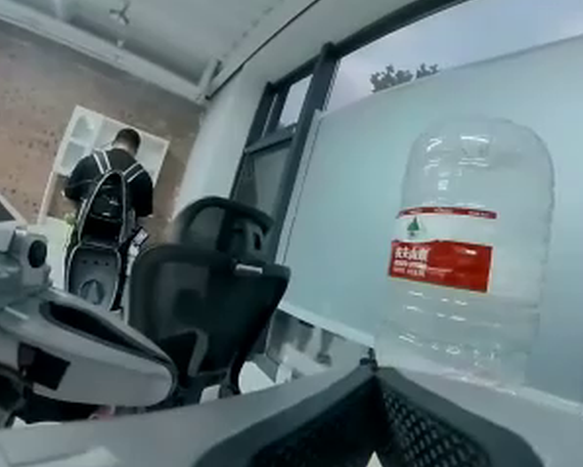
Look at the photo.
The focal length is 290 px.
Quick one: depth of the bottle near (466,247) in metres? Roughly 0.30m from the viewpoint.
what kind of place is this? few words an indoor office or lab-like workspace
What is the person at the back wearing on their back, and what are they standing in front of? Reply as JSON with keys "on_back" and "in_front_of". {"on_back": "backpack", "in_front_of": "white shelf unit"}
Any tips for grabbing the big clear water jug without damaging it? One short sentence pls Grip it gently around the body, since the thin plastic can dent if squeezed hard.
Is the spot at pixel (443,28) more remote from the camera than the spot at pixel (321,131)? no
